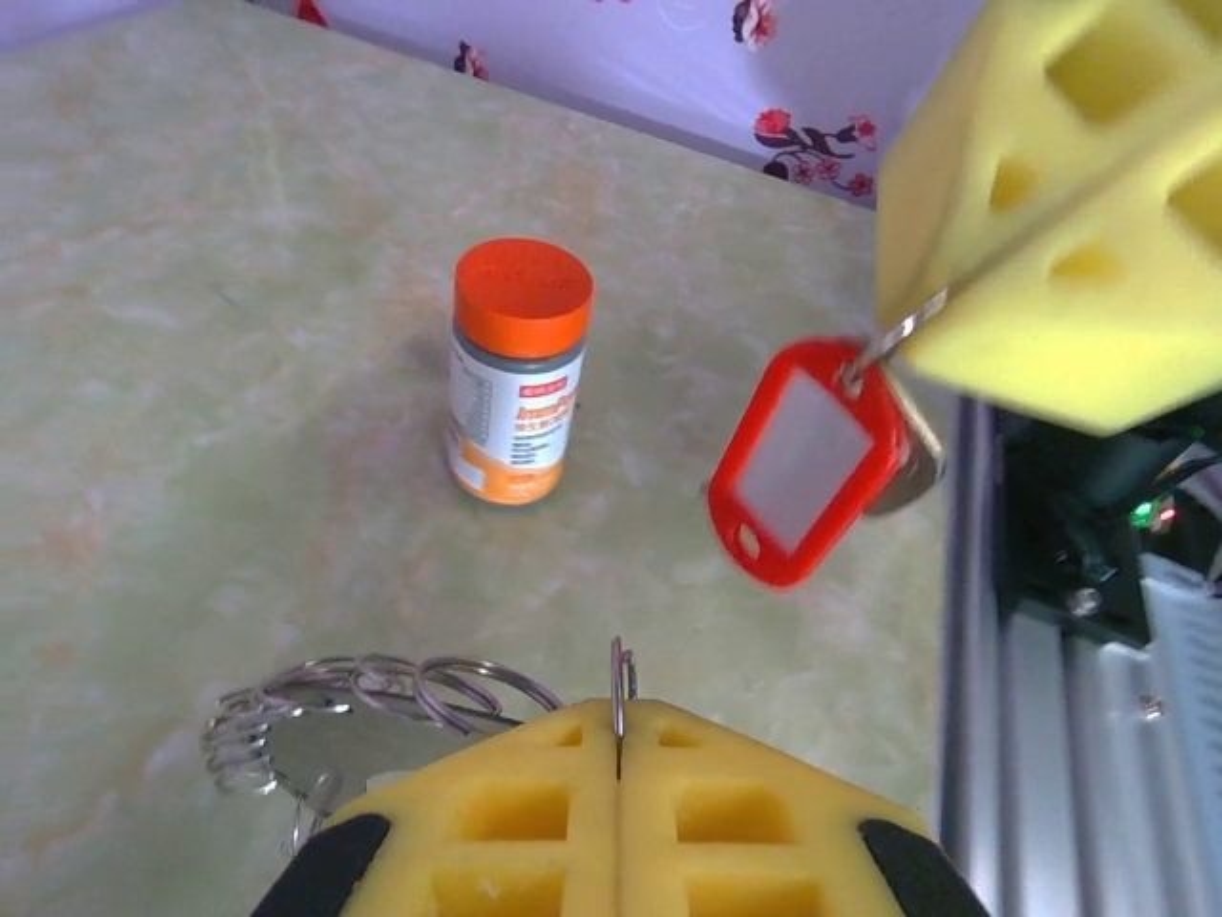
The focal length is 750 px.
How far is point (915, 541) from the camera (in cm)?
37.0
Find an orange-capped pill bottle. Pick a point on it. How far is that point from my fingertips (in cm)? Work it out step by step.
Where the fingertips would meet: pixel (619, 692), depth ≈ 9.5 cm
Orange-capped pill bottle: pixel (524, 295), depth ≈ 27.0 cm
Forward = object depth − fingertip depth = 27.0 − 9.5 = 17.5 cm
Right of the fingertips ≈ -3.2 cm
Down from the fingertips ≈ -8.8 cm
Total distance = √(forward² + right² + down²) = √(17.5² + (-3.2)² + (-8.8)²) = 19.8 cm
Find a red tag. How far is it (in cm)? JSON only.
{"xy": [816, 447], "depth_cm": 9.1}
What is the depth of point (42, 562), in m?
0.283
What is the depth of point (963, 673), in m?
0.330
